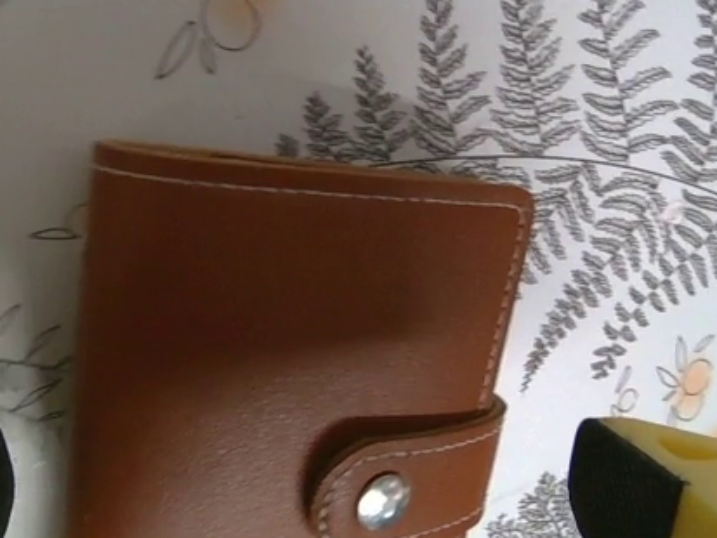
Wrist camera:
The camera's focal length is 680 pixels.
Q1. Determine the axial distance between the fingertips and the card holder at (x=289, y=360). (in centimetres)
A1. approximately 0.8 cm

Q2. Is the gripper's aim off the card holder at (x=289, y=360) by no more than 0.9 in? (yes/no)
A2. yes

